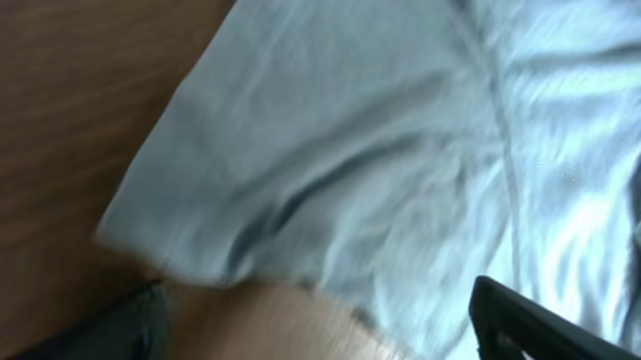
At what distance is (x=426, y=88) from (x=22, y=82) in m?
0.161

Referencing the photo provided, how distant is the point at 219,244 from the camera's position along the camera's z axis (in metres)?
0.110

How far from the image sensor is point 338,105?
0.142 metres

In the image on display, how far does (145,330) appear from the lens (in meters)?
0.084

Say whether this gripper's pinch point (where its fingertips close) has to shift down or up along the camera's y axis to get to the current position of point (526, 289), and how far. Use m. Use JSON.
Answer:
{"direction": "down", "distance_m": 0.026}

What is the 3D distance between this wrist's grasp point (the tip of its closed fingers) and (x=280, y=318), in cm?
2.8

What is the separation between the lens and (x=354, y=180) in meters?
0.138

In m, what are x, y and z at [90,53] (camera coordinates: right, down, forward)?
(-0.073, -0.040, 0.102)

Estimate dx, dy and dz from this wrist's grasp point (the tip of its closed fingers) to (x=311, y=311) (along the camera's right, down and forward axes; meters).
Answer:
(-0.002, 0.015, 0.025)

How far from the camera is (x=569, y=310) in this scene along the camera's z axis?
0.192m

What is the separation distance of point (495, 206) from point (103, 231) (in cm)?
17.9

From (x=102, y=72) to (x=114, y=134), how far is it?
0.021 metres

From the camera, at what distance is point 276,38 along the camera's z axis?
0.134 meters

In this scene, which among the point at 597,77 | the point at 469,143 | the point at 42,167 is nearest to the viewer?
the point at 42,167

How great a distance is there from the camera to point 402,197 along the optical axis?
148mm

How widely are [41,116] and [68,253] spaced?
41mm

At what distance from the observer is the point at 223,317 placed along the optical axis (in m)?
0.107

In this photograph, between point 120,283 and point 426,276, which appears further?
point 426,276

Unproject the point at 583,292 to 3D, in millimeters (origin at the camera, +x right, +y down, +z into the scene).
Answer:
(165, 71, 203)

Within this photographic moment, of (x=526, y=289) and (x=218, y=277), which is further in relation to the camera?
(x=526, y=289)

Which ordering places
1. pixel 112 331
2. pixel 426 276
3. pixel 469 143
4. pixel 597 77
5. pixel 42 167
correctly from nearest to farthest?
pixel 112 331 < pixel 42 167 < pixel 426 276 < pixel 469 143 < pixel 597 77

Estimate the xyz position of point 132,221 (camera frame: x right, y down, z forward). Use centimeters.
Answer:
(-5.8, 1.3, 9.9)

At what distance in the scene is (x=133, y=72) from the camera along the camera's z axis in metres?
0.107

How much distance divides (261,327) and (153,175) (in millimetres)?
63

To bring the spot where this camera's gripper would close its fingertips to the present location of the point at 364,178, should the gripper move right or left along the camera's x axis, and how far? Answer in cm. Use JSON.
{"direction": "right", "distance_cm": 1.9}

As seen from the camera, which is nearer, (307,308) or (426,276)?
(307,308)

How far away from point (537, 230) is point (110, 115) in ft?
0.721
